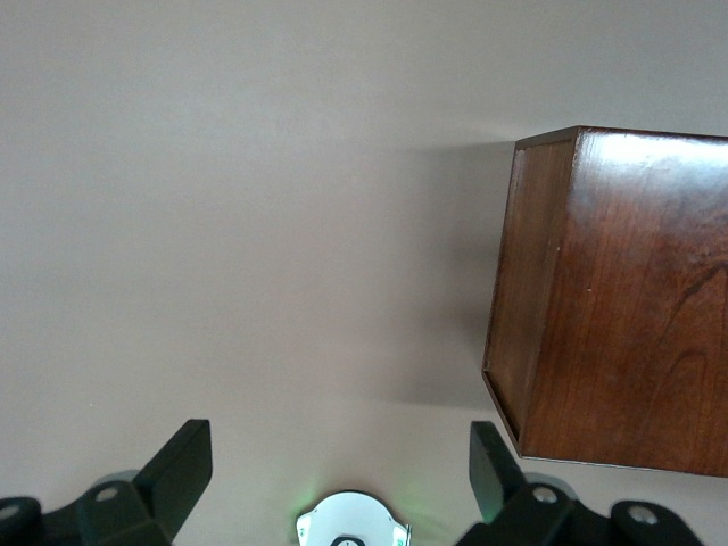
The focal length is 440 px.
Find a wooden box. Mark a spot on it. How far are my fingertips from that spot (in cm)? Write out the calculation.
Where the fingertips would meet: pixel (339, 444), depth ≈ 16.4 cm
Wooden box: pixel (605, 366), depth ≈ 44.6 cm
Ahead = object depth - fingertip depth = 44.6 - 16.4 = 28.2 cm
Right of the fingertips ≈ 25.3 cm
Down from the fingertips ≈ 2.8 cm
Distance = sqrt(ahead^2 + right^2 + down^2) = sqrt(28.2^2 + 25.3^2 + 2.8^2) = 38.0 cm
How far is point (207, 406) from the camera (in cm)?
72.0
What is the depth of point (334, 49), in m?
0.586
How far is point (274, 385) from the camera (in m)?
0.705
